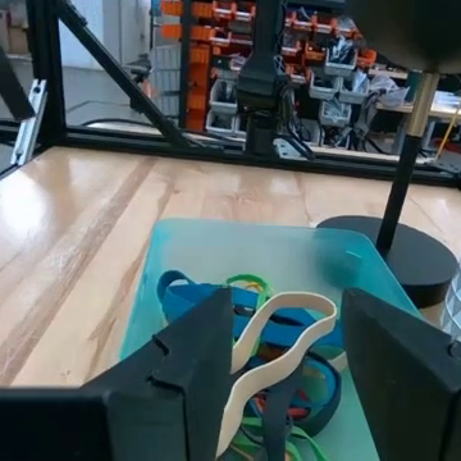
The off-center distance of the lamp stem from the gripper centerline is 15cm right.
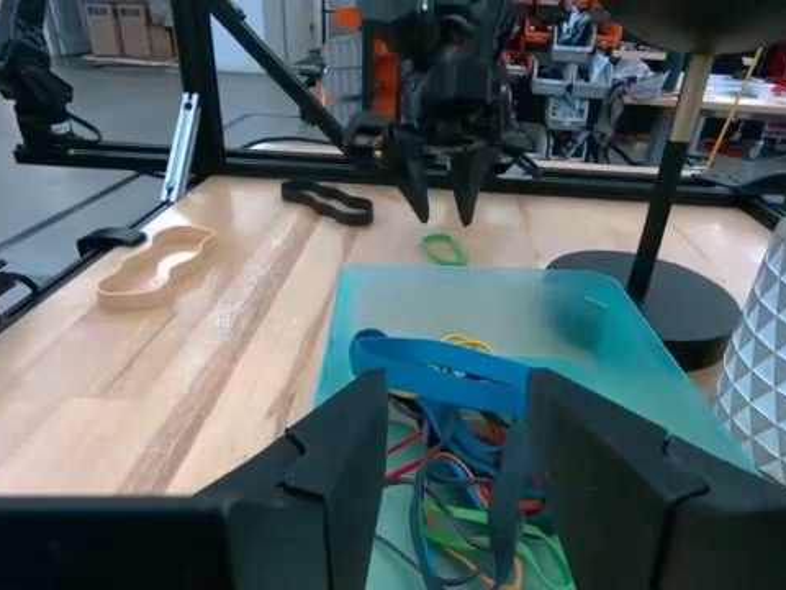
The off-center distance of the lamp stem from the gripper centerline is 18cm right.
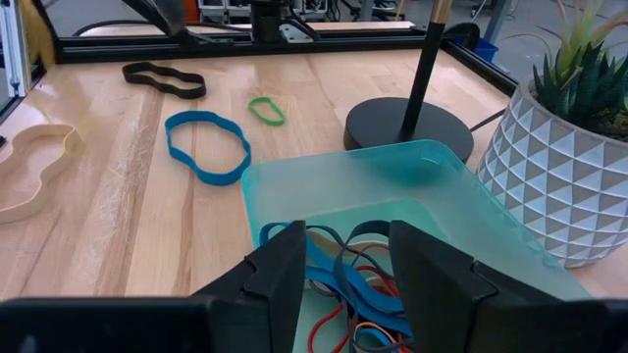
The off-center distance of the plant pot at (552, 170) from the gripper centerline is 16cm right.
